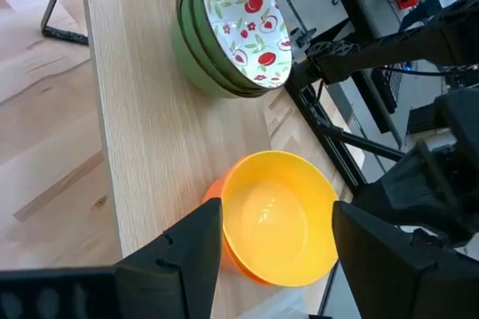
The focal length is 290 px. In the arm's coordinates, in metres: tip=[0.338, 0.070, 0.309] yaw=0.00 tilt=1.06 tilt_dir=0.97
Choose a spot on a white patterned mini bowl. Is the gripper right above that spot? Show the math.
White patterned mini bowl: at (247, 25)
Spot straight below the gripper: (60, 269)
Gap right in the image ≈ 0.055 m
Gap up in the image ≈ 0.228 m
Image right, in the arm's axes = (cos(yaw), sin(yaw)) = (cos(0.00), sin(0.00)) = (1.000, 0.000)
Image up, in the arm's axes = (-sin(yaw), cos(yaw)) = (0.000, 1.000)
Move = gap right × image right + gap up × image up = 0.055 × (1.000, 0.000) + 0.228 × (0.000, 1.000) = (0.055, 0.228) m
Goal = tip + move = (0.338, 0.070) + (0.055, 0.228) = (0.393, 0.298) m
Distance to move = √(0.055² + 0.228²) = 0.235 m
Lined up (within 0.02 m)? 0.235 ≥ 0.02, so no
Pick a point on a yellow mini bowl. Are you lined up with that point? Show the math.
Yellow mini bowl: at (275, 191)
Spot straight below the gripper: (60, 269)
Gap right in the image ≈ 0.129 m
Gap up in the image ≈ 0.073 m
Image right, in the arm's axes = (cos(yaw), sin(yaw)) = (cos(0.00), sin(0.00)) = (1.000, 0.000)
Image up, in the arm's axes = (-sin(yaw), cos(yaw)) = (0.000, 1.000)
Move = gap right × image right + gap up × image up = 0.129 × (1.000, 0.000) + 0.073 × (0.000, 1.000) = (0.129, 0.073) m
Goal = tip + move = (0.338, 0.070) + (0.129, 0.073) = (0.467, 0.143) m
Distance to move = √(0.129² + 0.073²) = 0.148 m
Lined up (within 0.02 m)? 0.148 ≥ 0.02, so no
